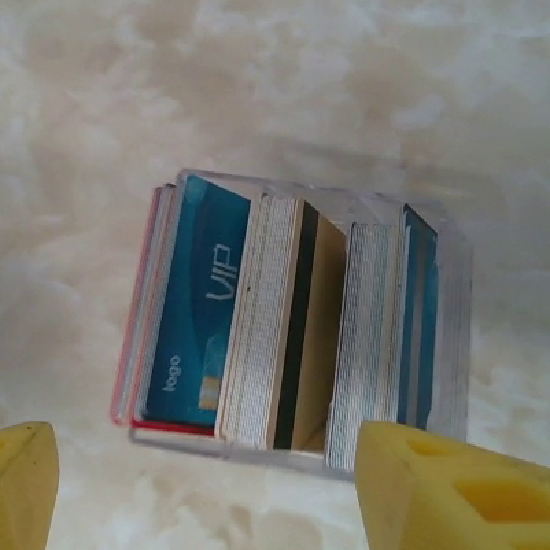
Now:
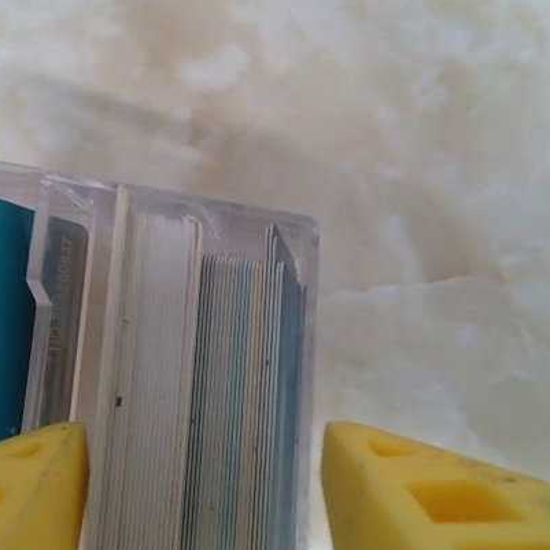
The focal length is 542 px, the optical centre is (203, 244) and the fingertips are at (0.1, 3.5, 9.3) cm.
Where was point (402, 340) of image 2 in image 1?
out of view
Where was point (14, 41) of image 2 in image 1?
[278, 114]
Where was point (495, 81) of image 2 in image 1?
out of view
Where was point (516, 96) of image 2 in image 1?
out of view
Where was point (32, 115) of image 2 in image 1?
[291, 161]
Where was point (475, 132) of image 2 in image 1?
out of view
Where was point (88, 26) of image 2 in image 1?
[326, 98]
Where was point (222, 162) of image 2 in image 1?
[425, 178]
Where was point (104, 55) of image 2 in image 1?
[337, 115]
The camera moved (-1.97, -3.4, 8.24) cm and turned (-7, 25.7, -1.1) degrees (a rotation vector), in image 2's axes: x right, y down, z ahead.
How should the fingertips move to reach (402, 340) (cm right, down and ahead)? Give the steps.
Match in image 1: out of view, so can't triangulate
Depth ≈ 18.5 cm
Right of the camera = (x − centre x) × depth / focal length = (402 − 203) × 18.5 / 542 = 6.8 cm
Down from the camera = (y − centre y) × depth / focal length = (340 − 244) × 18.5 / 542 = 3.3 cm
Offset = (right, down, depth) − fingertips = (6.8, 3.3, 18.5) − (0.1, 3.5, 9.3) = (6.7, -0.2, 9.2) cm
Would closing now pinch that exact spot? no
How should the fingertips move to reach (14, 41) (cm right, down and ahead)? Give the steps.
Match in image 1: (278, 114)
Lens distortion: small, but the shift is too small to rely on once the turn is undone
Depth ≈ 17.7 cm
Right of the camera = (x − centre x) × depth / focal length = (14 − 203) × 17.7 / 542 = -6.2 cm
Down from the camera = (y − centre y) × depth / focal length = (41 − 244) × 17.7 / 542 = -6.6 cm
Offset = (right, down, depth) − fingertips = (-6.2, -6.6, 17.7) − (0.1, 3.5, 9.3) = (-6.3, -10.1, 8.4) cm
Would closing now pinch that exact spot? no
